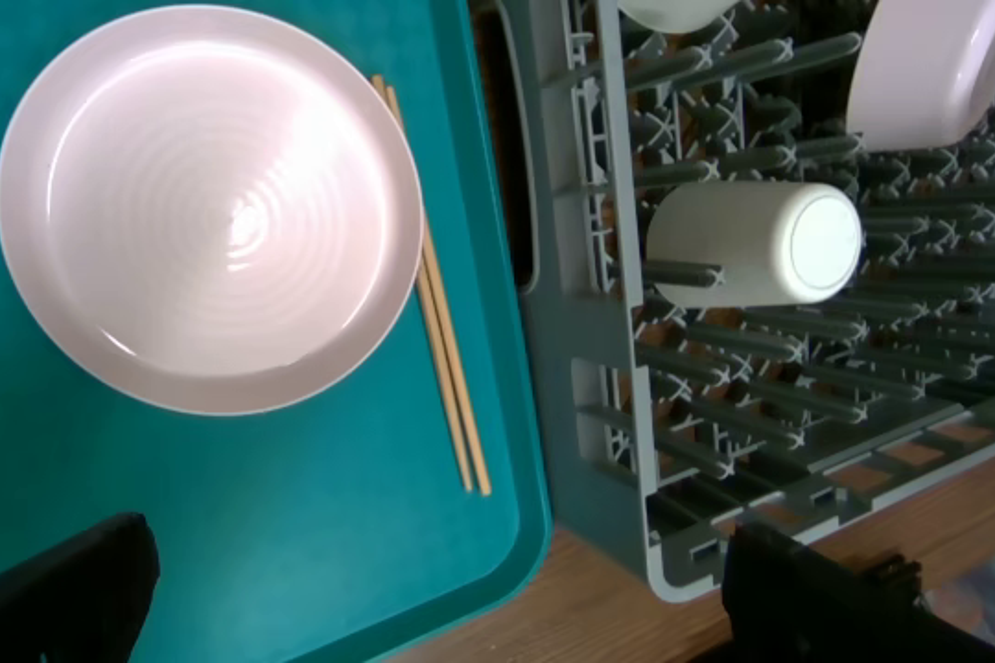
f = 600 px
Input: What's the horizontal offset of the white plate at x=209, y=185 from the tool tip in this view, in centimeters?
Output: Left by 11.2 centimeters.
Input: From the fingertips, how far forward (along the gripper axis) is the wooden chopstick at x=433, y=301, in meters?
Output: Approximately 0.240 meters.
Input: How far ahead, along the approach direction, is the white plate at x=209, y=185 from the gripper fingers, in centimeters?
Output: Approximately 21.7 centimeters.
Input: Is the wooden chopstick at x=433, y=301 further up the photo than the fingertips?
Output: Yes.
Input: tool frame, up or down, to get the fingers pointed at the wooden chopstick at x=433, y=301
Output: Down.
